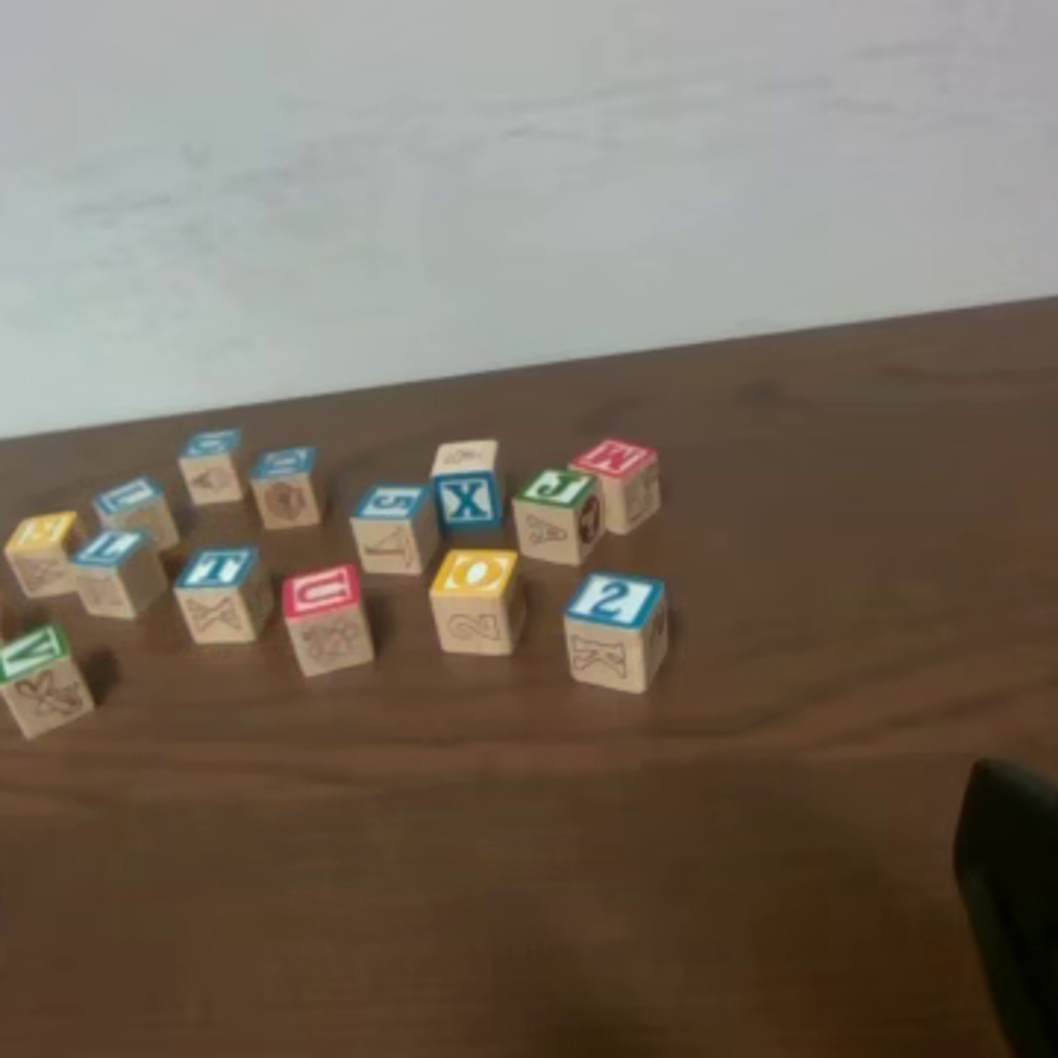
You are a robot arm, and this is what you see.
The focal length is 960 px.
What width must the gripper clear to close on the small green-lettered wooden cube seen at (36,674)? about 30 millimetres
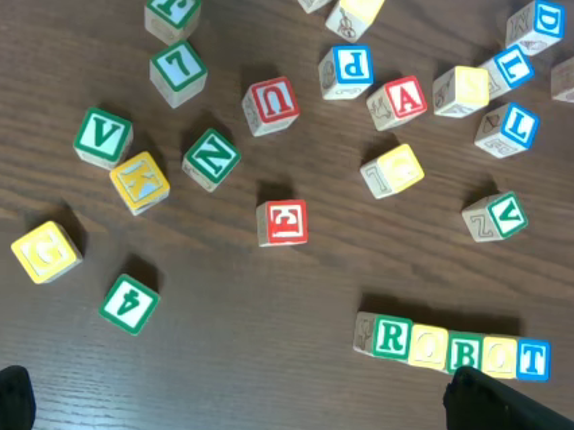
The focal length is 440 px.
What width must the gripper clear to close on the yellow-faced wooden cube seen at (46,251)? about 32 millimetres
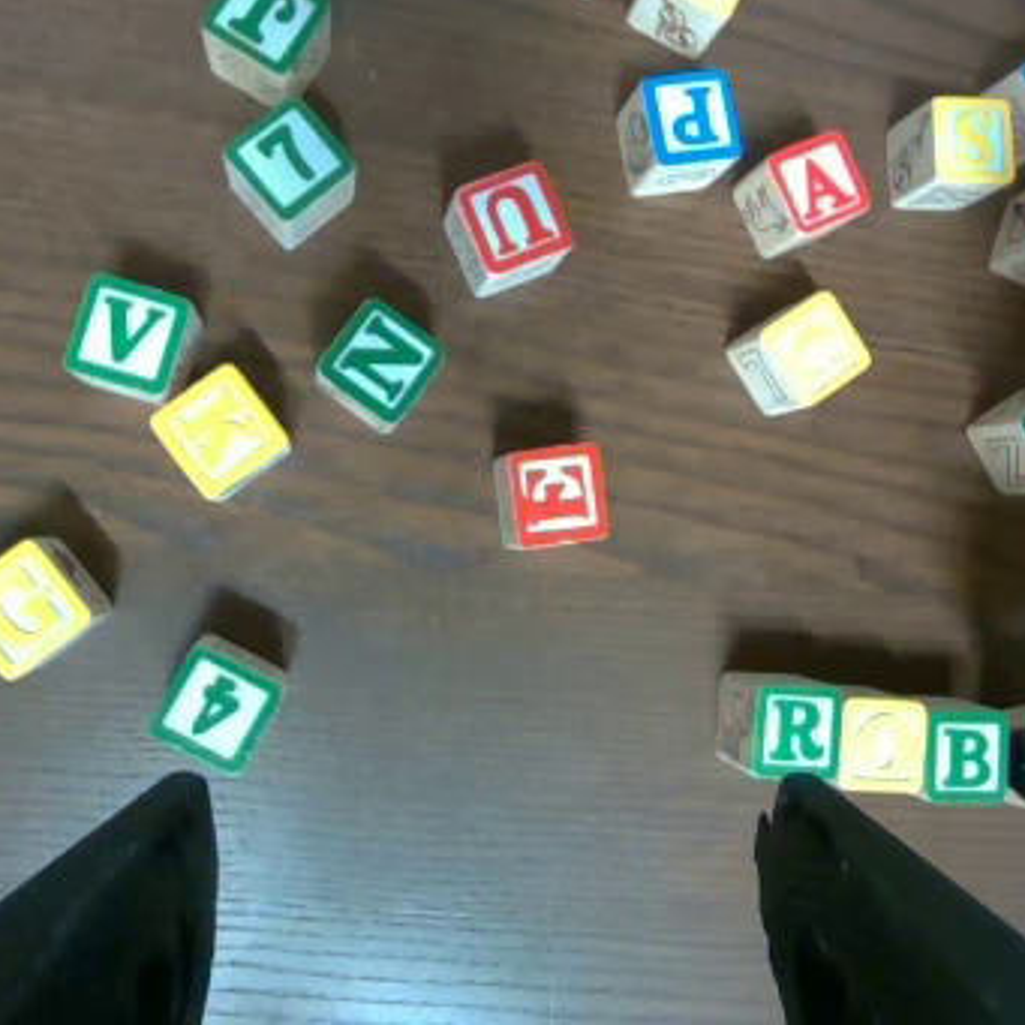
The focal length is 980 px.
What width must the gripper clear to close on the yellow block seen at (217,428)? about 30 millimetres
